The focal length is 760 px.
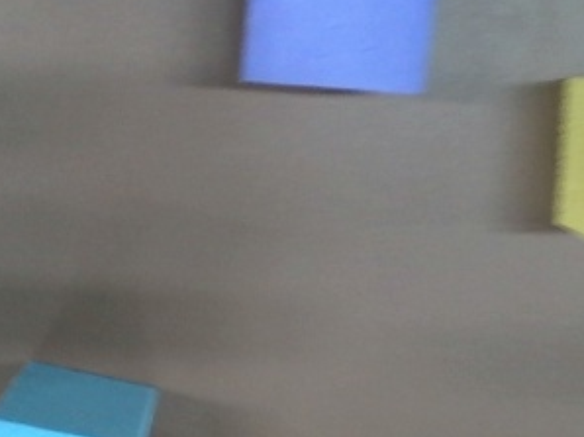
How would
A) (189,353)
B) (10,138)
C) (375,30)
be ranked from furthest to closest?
1. (189,353)
2. (10,138)
3. (375,30)

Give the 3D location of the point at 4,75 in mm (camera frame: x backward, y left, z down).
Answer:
(-305, 119, -59)

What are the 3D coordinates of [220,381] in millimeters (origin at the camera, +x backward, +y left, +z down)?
(-337, 32, 73)

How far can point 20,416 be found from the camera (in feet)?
0.924

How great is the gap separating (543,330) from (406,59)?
15.1 centimetres

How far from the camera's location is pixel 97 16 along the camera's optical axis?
0.997ft

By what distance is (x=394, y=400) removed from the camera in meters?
0.343

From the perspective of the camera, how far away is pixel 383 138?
32.1 cm

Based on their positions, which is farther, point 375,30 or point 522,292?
point 522,292

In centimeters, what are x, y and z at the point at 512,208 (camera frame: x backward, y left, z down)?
(-33.0, -9.2, -0.4)

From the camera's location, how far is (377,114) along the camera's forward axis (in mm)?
319

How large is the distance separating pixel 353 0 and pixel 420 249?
0.121 m

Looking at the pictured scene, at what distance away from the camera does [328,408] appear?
34.2cm

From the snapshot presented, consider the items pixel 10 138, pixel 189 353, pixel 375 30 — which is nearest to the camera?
pixel 375 30

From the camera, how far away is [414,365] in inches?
13.41

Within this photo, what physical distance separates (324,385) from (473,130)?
0.416 feet

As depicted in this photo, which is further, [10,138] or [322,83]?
[10,138]

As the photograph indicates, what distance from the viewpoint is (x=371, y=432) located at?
1.134 feet

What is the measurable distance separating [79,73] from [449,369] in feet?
0.671

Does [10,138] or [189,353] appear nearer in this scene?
[10,138]

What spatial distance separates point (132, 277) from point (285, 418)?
9.4cm

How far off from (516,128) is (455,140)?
0.082 ft

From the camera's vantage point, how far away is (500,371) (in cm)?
34.4
